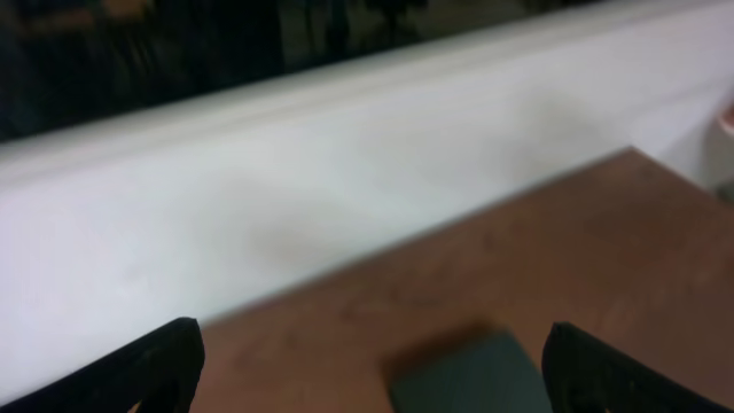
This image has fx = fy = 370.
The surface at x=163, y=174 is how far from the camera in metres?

0.520

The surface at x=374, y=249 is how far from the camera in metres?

0.806

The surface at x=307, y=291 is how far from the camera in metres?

0.738

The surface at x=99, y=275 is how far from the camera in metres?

0.575

